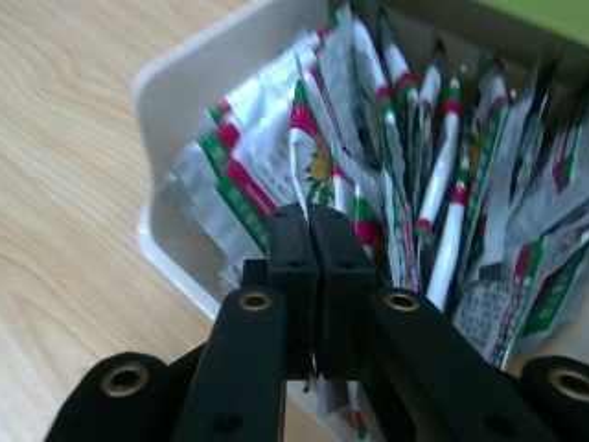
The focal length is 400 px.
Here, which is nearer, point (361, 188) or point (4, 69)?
point (361, 188)

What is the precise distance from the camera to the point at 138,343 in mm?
179

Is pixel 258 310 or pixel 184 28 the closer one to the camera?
pixel 258 310

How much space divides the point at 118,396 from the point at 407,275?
0.093 m

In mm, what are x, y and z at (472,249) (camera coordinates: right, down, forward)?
(56, 9, 131)

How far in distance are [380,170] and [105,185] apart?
160mm

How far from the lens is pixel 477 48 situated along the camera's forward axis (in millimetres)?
169

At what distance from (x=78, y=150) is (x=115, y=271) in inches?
3.54

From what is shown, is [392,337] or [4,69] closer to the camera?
[392,337]

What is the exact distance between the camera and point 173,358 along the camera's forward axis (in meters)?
0.177

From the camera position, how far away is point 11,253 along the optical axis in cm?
19.4

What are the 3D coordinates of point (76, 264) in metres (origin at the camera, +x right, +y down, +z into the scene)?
(-0.111, 0.022, 0.196)

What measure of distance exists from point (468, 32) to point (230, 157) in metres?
0.118

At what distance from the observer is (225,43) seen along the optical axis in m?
0.129

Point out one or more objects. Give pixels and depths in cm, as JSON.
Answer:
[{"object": "sachets", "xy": [389, 185], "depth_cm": 13.5}, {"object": "white tray", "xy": [179, 111], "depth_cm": 12.8}, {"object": "white rectangular plastic box", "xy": [192, 87], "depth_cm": 12.7}]

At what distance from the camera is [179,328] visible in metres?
0.184

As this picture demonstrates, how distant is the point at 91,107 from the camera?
256 millimetres

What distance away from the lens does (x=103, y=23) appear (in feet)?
1.011
